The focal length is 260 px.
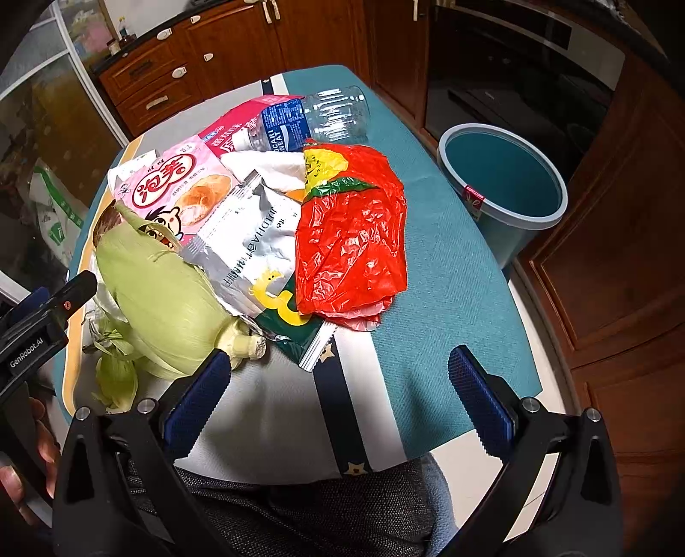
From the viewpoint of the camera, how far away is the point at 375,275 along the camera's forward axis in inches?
6.52

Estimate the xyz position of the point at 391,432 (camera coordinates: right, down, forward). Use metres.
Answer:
(0.035, 0.105, 0.153)

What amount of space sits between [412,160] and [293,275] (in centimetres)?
18.5

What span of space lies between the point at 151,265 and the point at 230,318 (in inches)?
2.99

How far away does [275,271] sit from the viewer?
0.185 m

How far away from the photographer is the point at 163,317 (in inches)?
5.69

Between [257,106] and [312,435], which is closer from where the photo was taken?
[312,435]

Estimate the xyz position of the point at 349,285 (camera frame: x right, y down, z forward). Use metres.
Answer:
(0.007, 0.005, 0.165)

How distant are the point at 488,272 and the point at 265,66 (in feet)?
4.058

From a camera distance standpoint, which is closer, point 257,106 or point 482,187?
point 257,106

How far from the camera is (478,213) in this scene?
0.315 m

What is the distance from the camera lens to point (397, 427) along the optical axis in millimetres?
155

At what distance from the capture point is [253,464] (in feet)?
0.485

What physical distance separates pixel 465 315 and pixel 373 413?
99 mm

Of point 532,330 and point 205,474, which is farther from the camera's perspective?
point 532,330

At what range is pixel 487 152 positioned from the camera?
1.339 feet

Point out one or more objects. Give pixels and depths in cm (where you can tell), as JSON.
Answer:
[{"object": "pink snack box", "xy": [179, 188], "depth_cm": 19.8}, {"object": "red plastic bag", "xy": [350, 239], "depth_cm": 16.8}, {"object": "silver wrapper", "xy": [252, 253], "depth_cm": 18.4}, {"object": "blue trash bin", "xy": [501, 188], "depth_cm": 45.1}, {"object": "clear bottle", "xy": [312, 119]}]

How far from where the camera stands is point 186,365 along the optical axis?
14.7cm
